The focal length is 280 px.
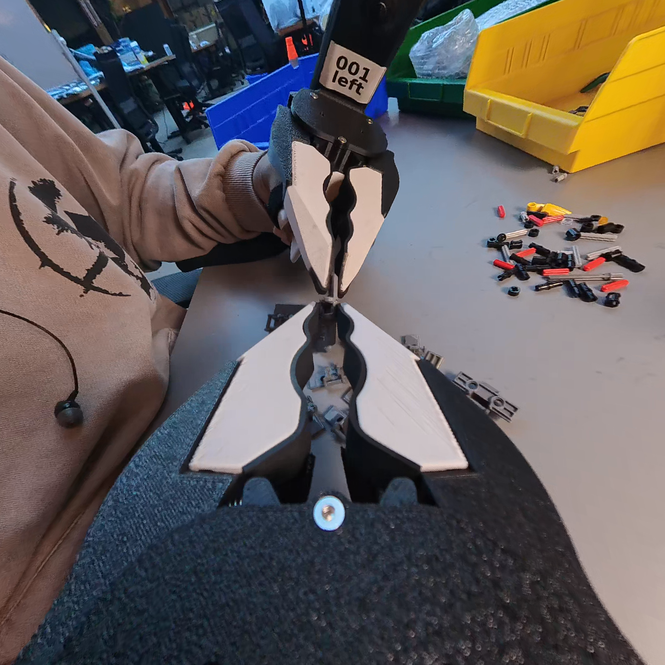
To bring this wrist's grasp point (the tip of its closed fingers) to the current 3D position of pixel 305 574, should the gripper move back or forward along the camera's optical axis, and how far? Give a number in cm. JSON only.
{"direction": "back", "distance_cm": 10.9}

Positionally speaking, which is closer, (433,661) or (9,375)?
(433,661)

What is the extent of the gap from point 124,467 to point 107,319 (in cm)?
11.2

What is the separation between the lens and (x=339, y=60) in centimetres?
18.1

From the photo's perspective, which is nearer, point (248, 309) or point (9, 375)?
point (9, 375)

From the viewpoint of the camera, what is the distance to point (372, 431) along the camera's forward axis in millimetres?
71

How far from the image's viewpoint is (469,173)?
1.116ft

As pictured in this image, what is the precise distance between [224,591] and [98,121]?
3.823 meters

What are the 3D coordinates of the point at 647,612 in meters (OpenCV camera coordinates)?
(0.121, 0.108, 0.108)

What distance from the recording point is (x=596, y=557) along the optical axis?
0.393 feet

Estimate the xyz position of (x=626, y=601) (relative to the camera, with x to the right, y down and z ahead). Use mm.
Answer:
(117, 107, 111)

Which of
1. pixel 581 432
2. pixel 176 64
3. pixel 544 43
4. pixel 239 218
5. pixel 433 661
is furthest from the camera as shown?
pixel 176 64

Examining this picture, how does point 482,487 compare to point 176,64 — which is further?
point 176,64

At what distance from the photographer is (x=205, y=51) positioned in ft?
13.929

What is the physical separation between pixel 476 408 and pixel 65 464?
235 mm

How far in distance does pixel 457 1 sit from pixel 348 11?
4792mm

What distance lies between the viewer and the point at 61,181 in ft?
0.881

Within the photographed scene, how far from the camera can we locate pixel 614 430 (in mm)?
146

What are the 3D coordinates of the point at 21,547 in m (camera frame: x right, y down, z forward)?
(-0.174, 0.120, 0.156)

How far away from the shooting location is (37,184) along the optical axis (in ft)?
0.725

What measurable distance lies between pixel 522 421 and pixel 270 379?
0.151 m

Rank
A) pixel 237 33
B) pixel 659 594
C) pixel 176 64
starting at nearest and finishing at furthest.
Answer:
pixel 659 594 → pixel 237 33 → pixel 176 64

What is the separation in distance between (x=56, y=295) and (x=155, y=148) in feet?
13.435

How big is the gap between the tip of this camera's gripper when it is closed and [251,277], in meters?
0.192

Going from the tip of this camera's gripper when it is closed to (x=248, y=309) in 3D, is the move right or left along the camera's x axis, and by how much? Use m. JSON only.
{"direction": "left", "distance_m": 0.085}

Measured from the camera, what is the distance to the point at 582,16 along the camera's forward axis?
1.130 ft

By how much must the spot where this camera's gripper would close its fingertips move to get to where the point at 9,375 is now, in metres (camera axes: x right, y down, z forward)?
(-0.189, 0.040, 0.011)
